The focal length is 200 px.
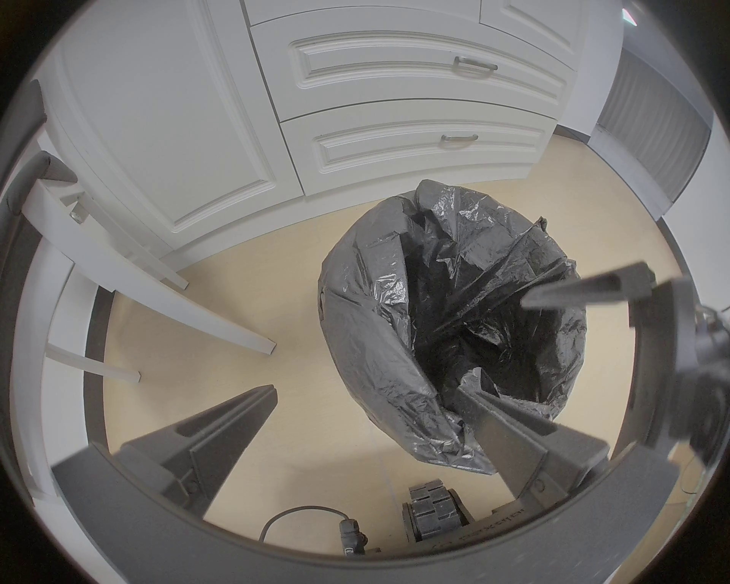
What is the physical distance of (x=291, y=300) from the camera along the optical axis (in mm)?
413

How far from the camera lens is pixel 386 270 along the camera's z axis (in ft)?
0.445

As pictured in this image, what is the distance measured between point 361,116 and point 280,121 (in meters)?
0.153

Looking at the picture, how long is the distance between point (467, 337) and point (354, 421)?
234mm

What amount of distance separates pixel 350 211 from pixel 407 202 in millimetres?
376

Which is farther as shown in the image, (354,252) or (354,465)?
(354,465)

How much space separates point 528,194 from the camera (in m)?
0.520

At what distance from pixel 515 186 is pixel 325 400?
0.860 metres

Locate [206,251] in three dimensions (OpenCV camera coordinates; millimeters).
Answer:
(-457, -121, 467)

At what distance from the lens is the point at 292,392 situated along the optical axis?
33.1cm

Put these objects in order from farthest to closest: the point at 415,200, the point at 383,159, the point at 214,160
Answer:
1. the point at 383,159
2. the point at 214,160
3. the point at 415,200

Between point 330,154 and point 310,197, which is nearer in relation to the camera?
point 330,154

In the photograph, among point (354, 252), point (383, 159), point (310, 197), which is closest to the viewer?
point (354, 252)

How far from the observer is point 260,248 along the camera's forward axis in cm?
48.3

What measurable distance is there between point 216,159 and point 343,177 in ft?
0.900

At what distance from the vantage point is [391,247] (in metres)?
0.142

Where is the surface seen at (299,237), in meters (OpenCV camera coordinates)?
(-0.169, -0.143, 0.486)

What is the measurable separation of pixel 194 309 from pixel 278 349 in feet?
0.680

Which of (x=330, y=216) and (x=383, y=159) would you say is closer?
(x=383, y=159)

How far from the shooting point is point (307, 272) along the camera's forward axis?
44.1cm

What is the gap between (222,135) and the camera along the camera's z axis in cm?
24.4

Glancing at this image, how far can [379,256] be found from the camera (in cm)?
14.0

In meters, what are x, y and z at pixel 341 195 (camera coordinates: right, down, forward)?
(-0.060, -0.249, 0.471)
